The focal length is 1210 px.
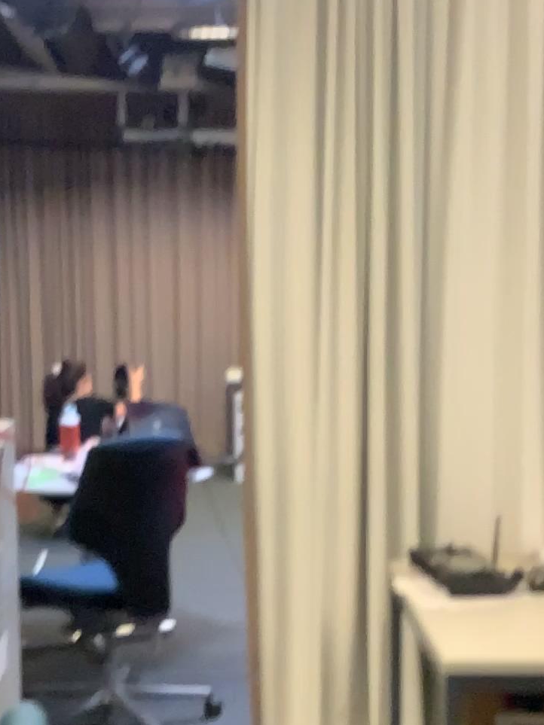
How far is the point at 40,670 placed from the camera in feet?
14.4

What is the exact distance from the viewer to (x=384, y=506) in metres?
3.33

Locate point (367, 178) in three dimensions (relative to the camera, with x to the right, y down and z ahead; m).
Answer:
(0.25, -0.49, 3.26)

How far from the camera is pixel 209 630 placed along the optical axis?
485 centimetres

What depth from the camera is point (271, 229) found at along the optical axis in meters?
3.24

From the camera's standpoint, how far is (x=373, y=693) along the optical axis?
3.35 m

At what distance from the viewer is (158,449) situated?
3.80 meters

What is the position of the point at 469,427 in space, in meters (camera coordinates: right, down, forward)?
(0.54, 0.18, 3.36)

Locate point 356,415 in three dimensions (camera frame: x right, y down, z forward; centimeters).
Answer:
(23, 15, 330)

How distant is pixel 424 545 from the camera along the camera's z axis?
335 cm

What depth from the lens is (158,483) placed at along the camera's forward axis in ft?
12.4

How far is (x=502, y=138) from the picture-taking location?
3263 millimetres
